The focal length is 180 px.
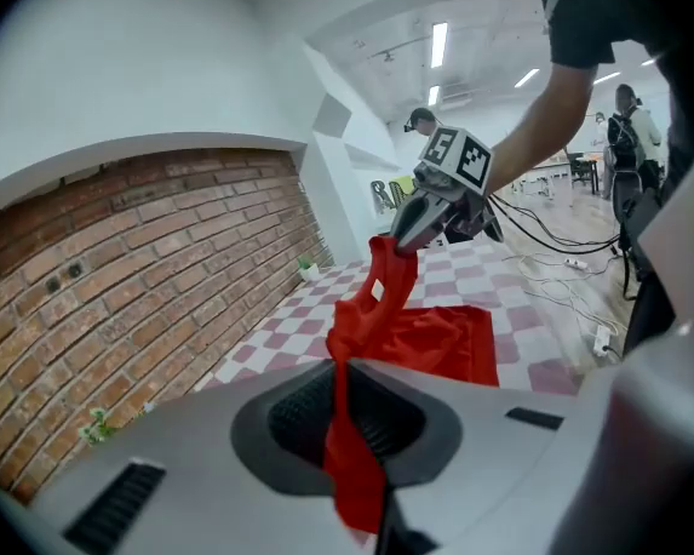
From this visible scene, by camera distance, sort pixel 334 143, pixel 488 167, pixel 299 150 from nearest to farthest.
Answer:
pixel 488 167, pixel 299 150, pixel 334 143

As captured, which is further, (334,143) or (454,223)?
(334,143)

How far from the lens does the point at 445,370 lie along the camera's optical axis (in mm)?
250

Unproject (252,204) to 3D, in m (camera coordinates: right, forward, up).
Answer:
(-0.400, 0.684, 0.311)

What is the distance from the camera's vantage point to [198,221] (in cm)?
47.8

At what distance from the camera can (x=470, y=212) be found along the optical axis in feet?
0.722

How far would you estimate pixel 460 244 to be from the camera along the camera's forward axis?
0.646 m

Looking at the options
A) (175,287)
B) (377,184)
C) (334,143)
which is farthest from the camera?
(377,184)

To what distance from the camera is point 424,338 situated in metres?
0.317

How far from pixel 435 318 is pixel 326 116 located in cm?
114.6

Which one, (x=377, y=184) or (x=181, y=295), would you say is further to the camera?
(x=377, y=184)

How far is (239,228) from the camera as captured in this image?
0.620 m

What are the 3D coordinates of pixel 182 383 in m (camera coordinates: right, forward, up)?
(-0.465, 0.367, -0.310)

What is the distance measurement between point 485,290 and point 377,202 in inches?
84.98

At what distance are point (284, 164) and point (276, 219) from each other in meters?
0.367

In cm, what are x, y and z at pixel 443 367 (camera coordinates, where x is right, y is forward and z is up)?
(15.2, 25.3, -14.2)

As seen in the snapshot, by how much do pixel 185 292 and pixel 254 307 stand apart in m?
0.255

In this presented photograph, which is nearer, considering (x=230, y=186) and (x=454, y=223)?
(x=454, y=223)

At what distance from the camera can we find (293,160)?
0.941 m

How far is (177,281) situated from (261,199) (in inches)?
19.47

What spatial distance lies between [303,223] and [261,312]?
542 mm

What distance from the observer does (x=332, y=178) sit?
931 mm

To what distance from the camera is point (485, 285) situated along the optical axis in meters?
0.396
